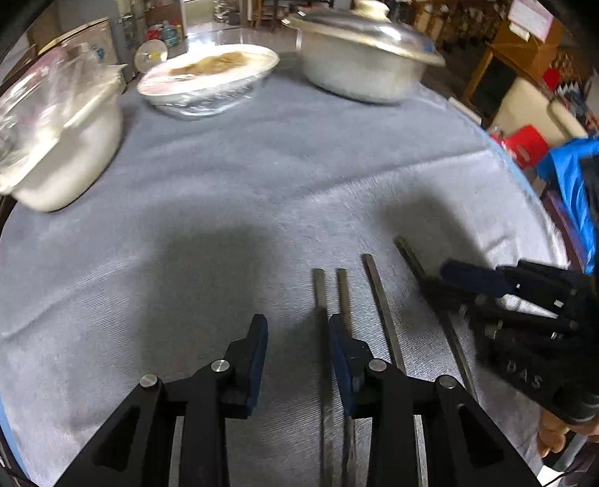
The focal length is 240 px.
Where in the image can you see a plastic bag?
(38, 118)

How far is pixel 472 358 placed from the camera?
0.13m

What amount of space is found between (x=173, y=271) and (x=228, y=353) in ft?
0.28

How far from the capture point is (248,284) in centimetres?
14.7

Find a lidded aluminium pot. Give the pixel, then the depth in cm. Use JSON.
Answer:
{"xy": [363, 67], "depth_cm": 21.7}

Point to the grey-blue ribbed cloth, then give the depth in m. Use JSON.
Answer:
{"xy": [218, 211], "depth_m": 0.171}

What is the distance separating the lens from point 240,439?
101 mm

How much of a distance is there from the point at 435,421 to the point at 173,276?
16.4cm

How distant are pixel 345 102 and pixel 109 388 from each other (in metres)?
0.37

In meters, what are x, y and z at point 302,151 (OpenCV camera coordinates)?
(0.003, -0.085, 0.209)

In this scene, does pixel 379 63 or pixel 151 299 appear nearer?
pixel 151 299

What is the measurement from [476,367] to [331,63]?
34.1cm

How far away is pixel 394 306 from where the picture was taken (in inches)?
5.86

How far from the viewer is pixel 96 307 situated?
12.5cm

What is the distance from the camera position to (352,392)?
6.9 centimetres

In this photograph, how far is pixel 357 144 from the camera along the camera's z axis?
0.731ft

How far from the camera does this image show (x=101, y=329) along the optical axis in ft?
0.39

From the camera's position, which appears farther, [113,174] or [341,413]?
[113,174]

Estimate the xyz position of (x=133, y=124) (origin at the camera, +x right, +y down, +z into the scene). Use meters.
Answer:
(-0.211, -0.160, 0.224)

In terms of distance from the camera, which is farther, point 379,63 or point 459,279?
point 379,63
